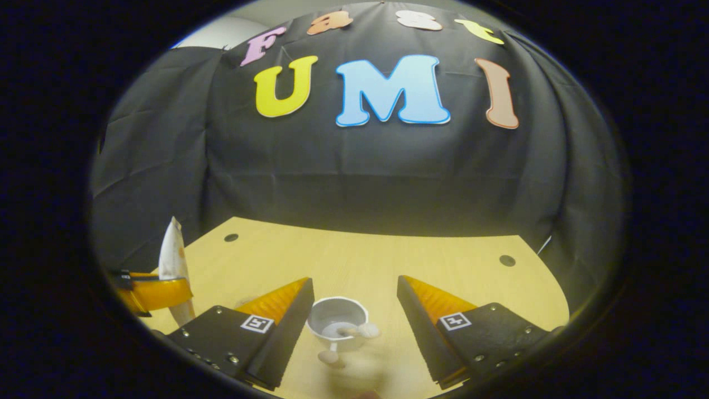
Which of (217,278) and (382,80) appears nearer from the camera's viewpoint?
(217,278)

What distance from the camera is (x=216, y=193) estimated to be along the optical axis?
2.211 ft

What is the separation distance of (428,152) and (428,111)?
0.136 meters

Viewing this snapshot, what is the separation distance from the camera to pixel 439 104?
1.300ft

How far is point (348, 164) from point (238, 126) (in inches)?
21.85

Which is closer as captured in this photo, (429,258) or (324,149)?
(429,258)

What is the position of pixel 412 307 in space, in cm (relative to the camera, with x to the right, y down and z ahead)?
(3.9, 8.4, 9.8)

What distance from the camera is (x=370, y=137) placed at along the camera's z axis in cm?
48.8

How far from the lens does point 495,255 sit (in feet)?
1.076

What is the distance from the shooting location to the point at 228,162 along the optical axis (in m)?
0.654

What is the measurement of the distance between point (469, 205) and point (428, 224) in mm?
144

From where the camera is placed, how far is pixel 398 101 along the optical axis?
1.426 ft

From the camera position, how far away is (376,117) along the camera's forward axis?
0.468m

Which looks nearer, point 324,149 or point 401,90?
point 401,90

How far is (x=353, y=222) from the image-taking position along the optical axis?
1.867 ft

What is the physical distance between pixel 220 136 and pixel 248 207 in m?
0.426

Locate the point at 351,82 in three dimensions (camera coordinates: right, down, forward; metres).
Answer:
(-0.011, -0.422, 0.456)

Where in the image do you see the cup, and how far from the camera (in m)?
(337,323), 0.211 m
